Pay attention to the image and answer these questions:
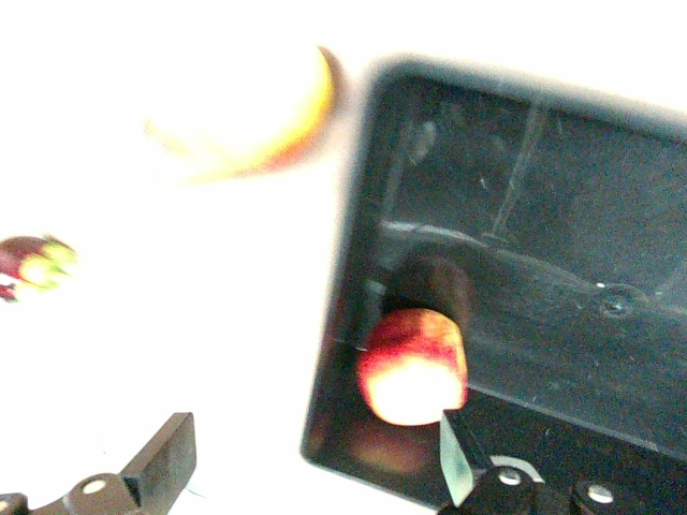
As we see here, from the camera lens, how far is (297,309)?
0.33 m

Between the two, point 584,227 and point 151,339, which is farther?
point 151,339

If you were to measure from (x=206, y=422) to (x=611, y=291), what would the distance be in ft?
1.34

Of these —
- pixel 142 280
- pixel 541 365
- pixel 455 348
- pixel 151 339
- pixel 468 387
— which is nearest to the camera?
pixel 455 348

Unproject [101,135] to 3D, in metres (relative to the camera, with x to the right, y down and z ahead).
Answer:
(-0.170, -0.088, 0.286)

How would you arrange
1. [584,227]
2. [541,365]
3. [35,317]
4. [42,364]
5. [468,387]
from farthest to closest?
1. [42,364]
2. [35,317]
3. [468,387]
4. [541,365]
5. [584,227]

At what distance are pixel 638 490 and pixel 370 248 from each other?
236mm

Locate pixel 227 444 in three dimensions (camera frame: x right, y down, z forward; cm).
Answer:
(-13.7, 20.9, 47.4)

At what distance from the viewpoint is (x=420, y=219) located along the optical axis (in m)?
0.25

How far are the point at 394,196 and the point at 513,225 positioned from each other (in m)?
0.07

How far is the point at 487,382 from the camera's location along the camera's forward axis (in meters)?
0.31

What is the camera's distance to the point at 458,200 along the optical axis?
242 millimetres

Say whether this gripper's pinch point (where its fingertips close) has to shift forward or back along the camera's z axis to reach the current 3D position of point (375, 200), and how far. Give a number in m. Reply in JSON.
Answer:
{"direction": "forward", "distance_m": 0.089}

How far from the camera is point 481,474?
0.365 feet

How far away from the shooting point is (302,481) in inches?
18.66

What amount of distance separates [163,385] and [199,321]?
127mm

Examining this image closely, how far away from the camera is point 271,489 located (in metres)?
0.51

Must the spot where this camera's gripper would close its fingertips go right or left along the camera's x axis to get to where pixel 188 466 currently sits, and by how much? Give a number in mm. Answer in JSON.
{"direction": "left", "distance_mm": 45}

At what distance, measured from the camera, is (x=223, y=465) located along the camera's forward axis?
50.3cm

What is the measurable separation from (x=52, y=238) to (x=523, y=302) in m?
0.38

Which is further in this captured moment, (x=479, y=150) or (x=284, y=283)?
(x=284, y=283)

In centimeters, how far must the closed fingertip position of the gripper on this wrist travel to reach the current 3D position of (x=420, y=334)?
11.2

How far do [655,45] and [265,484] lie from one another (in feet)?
1.77

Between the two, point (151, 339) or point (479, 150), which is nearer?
point (479, 150)

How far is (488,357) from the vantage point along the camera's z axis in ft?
0.98

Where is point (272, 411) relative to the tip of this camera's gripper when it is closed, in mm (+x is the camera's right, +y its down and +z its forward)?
(-64, 86, 249)

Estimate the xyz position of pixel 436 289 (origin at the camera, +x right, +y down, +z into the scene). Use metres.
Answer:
(0.060, 0.018, 0.279)
